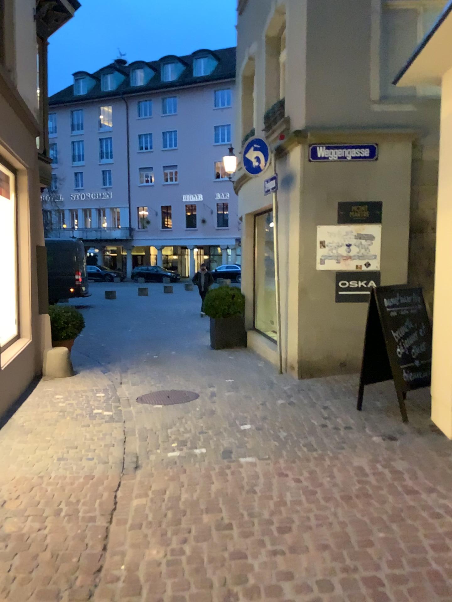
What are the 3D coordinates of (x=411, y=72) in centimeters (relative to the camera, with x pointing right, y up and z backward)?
(156, 185, -414)

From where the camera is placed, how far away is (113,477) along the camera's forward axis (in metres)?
3.47

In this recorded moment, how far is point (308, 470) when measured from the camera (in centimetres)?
347

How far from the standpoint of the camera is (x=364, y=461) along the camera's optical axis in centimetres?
361

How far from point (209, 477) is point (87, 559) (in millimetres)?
1139

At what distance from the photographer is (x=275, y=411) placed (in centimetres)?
481

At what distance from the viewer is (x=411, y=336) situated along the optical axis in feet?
15.8

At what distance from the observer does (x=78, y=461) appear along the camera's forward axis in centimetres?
377

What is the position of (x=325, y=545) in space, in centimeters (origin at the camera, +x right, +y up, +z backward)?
(50, -126, -248)

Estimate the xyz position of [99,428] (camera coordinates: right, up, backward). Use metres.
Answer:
(-1.15, -1.22, -4.54)

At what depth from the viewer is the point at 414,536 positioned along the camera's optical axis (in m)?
2.55

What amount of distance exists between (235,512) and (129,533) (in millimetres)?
608

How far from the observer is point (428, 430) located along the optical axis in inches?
167

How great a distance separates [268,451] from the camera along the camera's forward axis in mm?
3865

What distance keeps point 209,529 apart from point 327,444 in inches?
61.6
